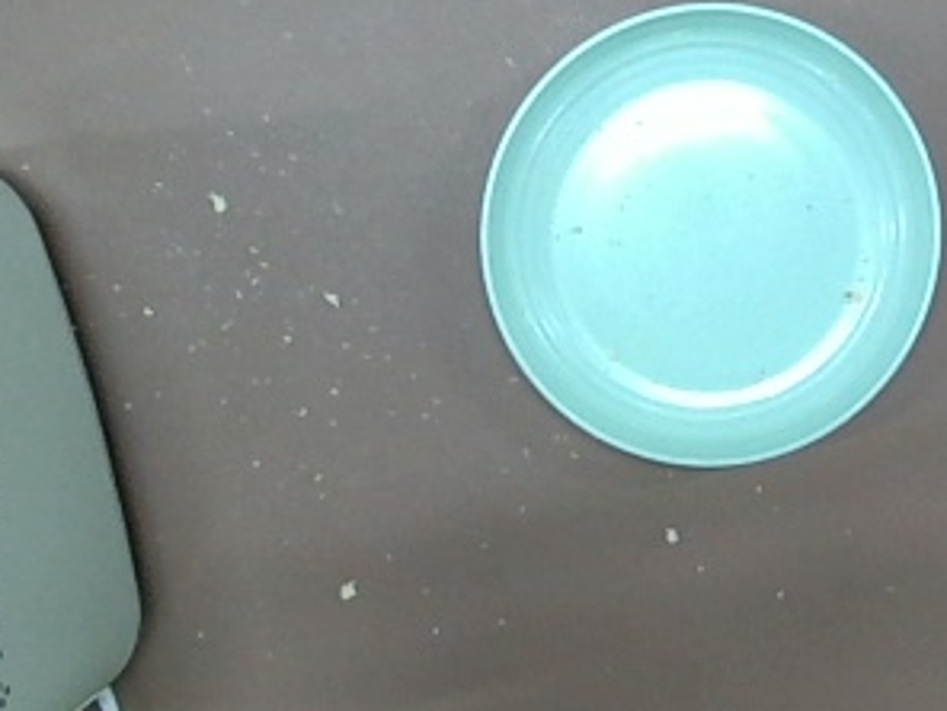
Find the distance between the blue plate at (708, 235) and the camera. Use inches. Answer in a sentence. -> The estimated depth of the blue plate at (708, 235) from the camera is 21.9 in.
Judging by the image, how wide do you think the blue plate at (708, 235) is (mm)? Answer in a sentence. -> The span of the blue plate at (708, 235) from edge to edge is 199 mm.
